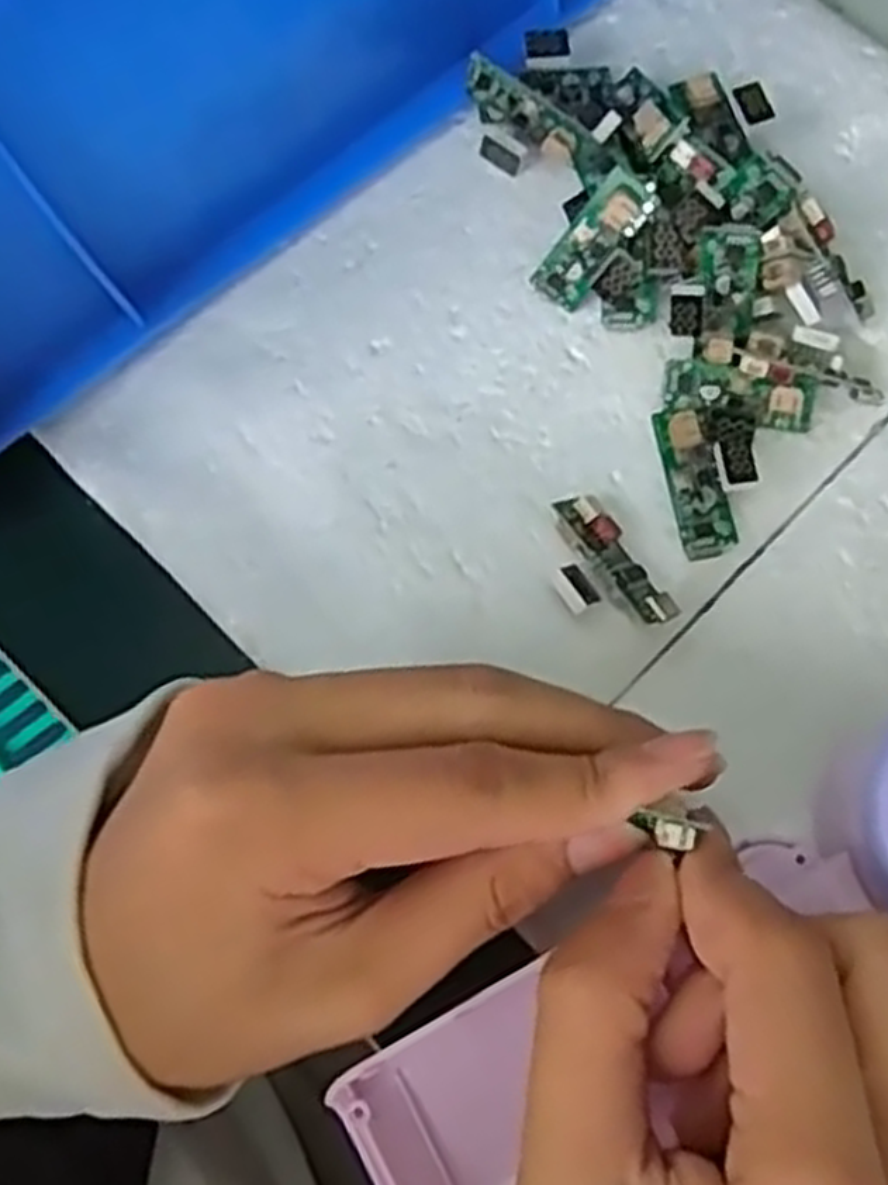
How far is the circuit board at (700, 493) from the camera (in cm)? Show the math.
Endpoints: (676, 409), (713, 558)
Real size ≈ 3.9 cm
Apparent size = √((713 - 676)² + (558 - 409)²) = 154 px
Focal length ≈ 1130 px
Distance = focal length × real size / apparent size = 1130 × 3.9 / 154 = 28.6 cm
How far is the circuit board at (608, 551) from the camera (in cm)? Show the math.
Endpoints: (566, 497), (661, 623)
Real size ≈ 3.9 cm
Apparent size = √((661 - 566)² + (623 - 497)²) = 158 px
Distance = focal length × real size / apparent size = 1130 × 3.9 / 158 = 27.9 cm
